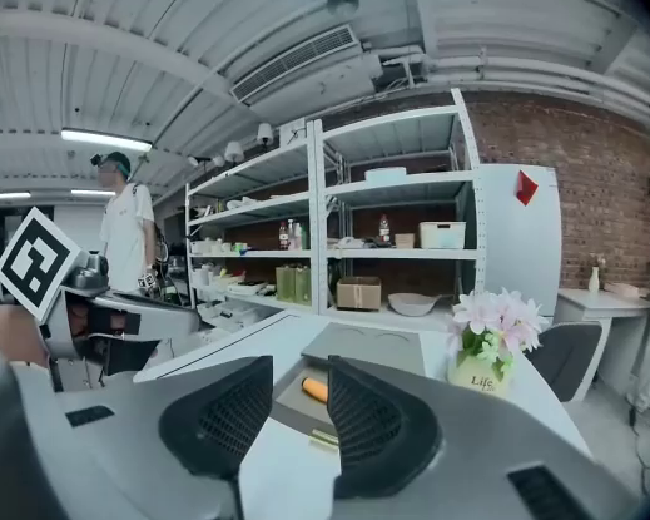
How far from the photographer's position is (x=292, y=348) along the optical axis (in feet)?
1.524

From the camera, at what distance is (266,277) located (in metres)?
2.246

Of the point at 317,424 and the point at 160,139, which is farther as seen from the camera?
the point at 160,139

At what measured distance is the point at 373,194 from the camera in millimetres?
1315

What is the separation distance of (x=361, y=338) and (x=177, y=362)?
45.1cm

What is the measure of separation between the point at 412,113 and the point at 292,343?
135.8cm

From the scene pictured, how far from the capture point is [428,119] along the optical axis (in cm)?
100.2

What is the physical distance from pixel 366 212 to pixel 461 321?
1603mm

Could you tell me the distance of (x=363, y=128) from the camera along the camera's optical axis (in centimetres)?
111.8

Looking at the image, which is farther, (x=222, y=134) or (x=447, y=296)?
(x=222, y=134)

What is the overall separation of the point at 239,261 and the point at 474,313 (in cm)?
258.5

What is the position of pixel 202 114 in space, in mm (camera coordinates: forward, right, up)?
(1814, -1538, 1939)

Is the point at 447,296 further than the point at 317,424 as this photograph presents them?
Yes

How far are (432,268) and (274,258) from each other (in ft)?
5.395

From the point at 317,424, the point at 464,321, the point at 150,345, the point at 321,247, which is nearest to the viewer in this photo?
the point at 150,345

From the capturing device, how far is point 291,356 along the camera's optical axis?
1.399 feet

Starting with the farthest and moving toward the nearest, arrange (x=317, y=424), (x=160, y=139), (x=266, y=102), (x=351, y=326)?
(x=160, y=139)
(x=266, y=102)
(x=351, y=326)
(x=317, y=424)

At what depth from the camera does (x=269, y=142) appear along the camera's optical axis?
62.35 inches

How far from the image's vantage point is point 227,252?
1.759m

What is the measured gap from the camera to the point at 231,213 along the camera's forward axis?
5.483ft

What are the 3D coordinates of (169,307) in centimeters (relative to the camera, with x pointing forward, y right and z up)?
(14.8, -15.3, -4.8)

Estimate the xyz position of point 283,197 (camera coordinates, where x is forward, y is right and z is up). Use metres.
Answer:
(1.386, -0.309, 0.482)

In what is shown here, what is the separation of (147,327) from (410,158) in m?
1.966
